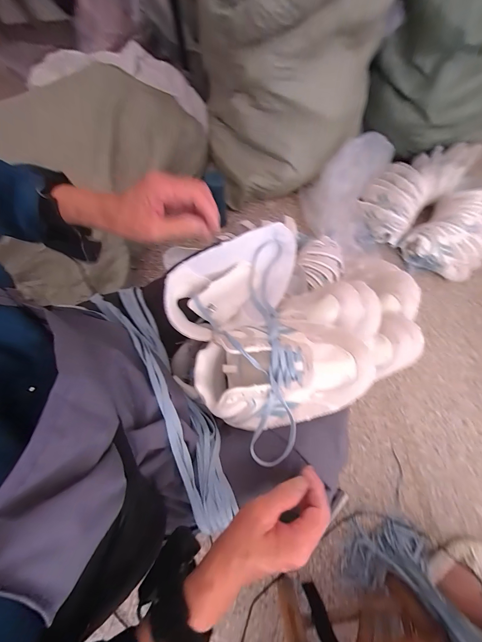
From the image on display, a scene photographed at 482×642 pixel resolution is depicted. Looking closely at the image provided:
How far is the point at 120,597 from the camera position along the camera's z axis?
329mm

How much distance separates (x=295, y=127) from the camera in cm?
83.5

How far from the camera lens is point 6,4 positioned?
57.69 inches

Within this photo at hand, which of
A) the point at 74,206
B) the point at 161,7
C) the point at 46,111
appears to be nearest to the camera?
the point at 74,206

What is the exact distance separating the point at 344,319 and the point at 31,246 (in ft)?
2.989

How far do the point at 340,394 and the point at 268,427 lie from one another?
11.2 centimetres

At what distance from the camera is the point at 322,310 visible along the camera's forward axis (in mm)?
377

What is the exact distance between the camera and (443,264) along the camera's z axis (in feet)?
2.868

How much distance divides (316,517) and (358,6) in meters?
1.085

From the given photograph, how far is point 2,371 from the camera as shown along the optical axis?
0.660ft

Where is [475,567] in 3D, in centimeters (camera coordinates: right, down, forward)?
(58.0, 61.1, 63.8)

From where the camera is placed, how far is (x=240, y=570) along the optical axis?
238 mm

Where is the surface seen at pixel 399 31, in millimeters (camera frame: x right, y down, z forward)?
(462, -844, 751)

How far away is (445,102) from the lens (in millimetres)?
785

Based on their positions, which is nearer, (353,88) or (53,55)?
(353,88)

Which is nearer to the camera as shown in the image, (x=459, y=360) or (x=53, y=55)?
(x=459, y=360)

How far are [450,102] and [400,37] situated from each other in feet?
0.779

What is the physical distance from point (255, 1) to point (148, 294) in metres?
0.741

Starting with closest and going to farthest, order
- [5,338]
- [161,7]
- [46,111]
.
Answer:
[5,338]
[46,111]
[161,7]

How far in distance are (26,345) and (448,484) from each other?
40.86 inches

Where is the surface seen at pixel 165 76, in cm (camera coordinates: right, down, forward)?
(-37.7, -122.0, 128.8)

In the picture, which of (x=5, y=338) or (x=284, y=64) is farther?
(x=284, y=64)

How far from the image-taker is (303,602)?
648 millimetres
